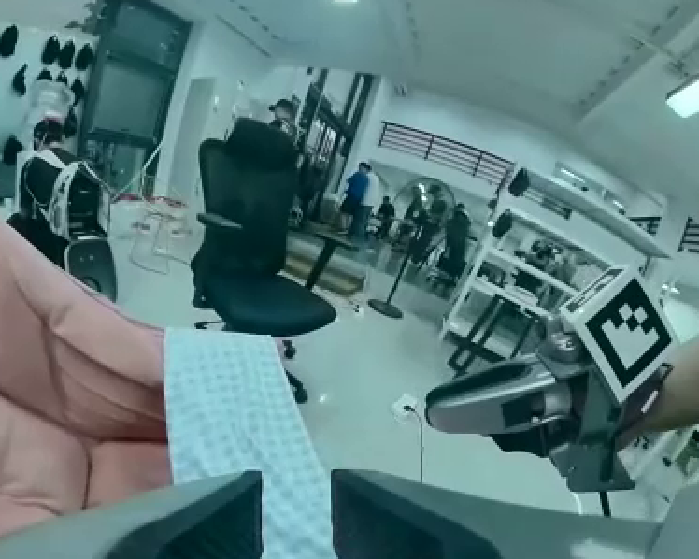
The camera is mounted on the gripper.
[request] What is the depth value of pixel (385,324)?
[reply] about 2.51 metres
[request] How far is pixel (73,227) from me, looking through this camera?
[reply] about 1.06 metres
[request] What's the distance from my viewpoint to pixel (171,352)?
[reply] about 0.36 metres
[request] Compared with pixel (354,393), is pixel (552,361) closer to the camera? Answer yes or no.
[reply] yes
